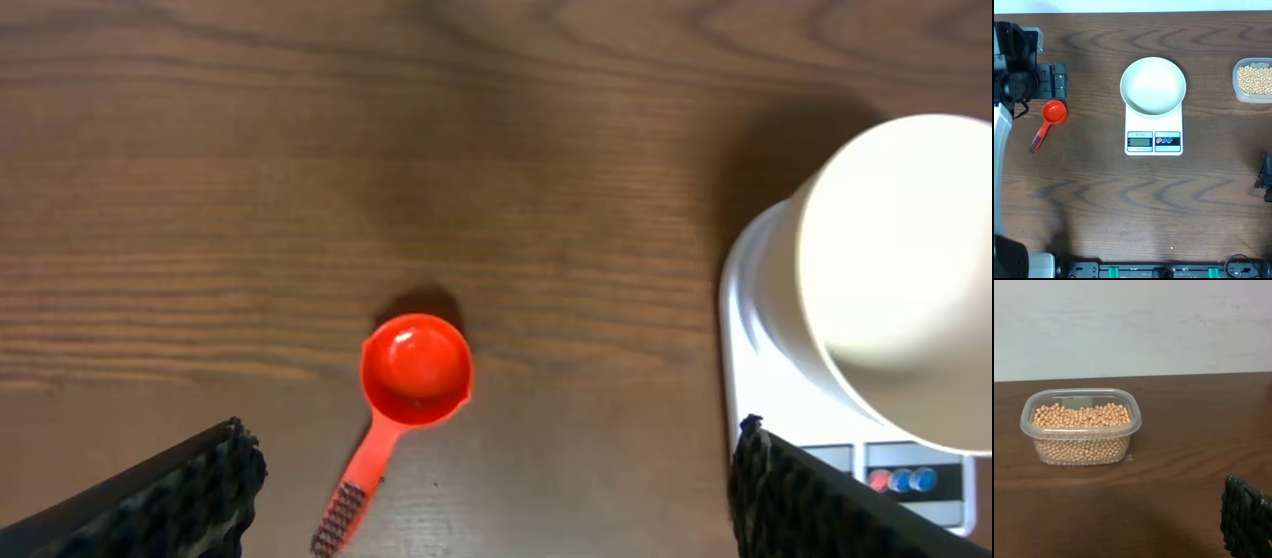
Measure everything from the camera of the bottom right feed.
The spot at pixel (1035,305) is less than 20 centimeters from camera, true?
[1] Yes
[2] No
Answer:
[2]
